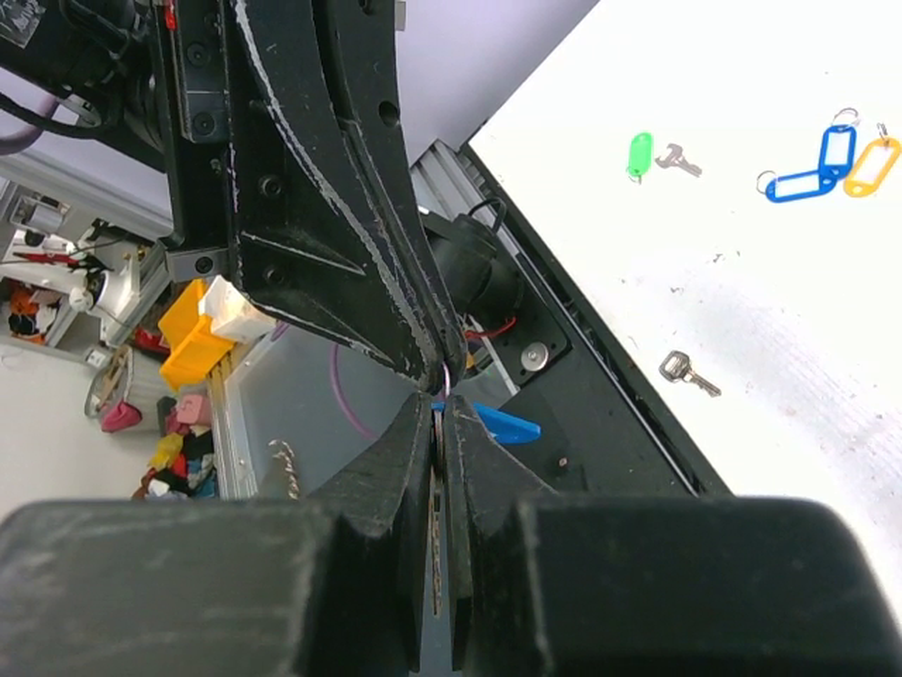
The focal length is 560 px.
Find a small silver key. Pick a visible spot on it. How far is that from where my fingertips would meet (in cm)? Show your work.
Where the fingertips would meet: pixel (437, 406), depth ≈ 14.9 cm
Small silver key: pixel (674, 367), depth ≈ 46.0 cm
Ahead = object depth - fingertip depth = 46.0 - 14.9 = 31.1 cm
Right of the fingertips ≈ 19.1 cm
Down from the fingertips ≈ 0.7 cm
Total distance = √(ahead² + right² + down²) = √(31.1² + 19.1² + 0.7²) = 36.5 cm
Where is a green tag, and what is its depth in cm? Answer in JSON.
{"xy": [643, 144], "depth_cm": 54.8}
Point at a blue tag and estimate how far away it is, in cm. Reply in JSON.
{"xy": [837, 144], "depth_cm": 43.0}
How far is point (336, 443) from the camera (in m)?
0.707
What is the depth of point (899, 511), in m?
0.340
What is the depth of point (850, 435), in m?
0.368
